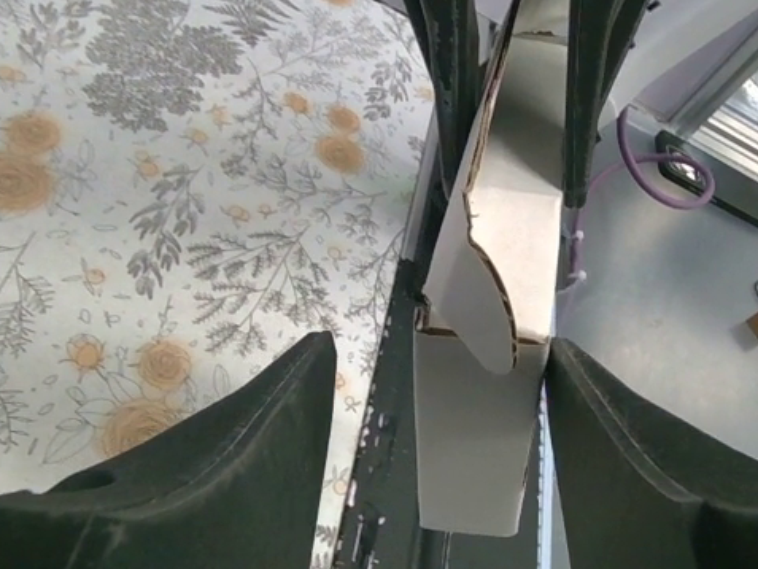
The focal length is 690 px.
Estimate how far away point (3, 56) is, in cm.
43.5
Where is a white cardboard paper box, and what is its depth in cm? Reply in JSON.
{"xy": [485, 326], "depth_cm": 12.5}
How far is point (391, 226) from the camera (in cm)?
50.9
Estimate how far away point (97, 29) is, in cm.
48.6
